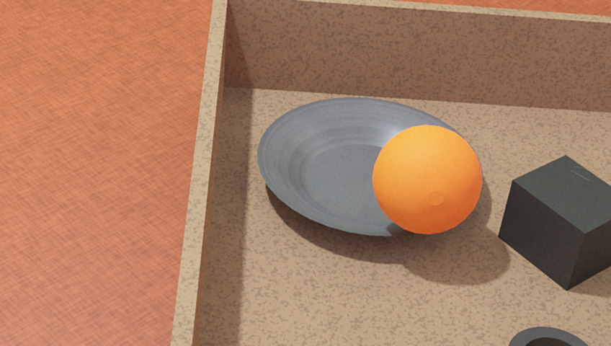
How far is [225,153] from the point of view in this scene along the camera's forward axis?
2.290 feet

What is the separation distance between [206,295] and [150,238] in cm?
5.9

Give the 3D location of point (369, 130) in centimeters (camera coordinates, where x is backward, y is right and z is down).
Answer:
(-71.6, 4.3, -2.8)

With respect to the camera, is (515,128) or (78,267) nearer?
(78,267)

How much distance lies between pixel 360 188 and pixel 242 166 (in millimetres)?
77

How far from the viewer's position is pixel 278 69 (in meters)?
0.75

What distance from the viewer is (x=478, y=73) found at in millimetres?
753

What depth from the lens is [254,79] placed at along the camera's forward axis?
2.477 ft

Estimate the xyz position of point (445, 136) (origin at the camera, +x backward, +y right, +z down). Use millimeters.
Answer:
(-595, 77, -20)

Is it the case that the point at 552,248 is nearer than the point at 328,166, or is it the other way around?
the point at 552,248

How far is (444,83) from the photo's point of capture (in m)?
0.76

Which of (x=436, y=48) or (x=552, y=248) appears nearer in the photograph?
(x=552, y=248)

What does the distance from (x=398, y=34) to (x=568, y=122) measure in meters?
0.14

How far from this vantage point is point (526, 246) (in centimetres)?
63.8

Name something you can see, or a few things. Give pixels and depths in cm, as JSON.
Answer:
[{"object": "block", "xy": [560, 221], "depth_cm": 60.8}]

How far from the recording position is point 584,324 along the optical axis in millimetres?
602

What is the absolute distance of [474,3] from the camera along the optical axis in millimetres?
892

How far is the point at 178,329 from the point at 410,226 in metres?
0.17
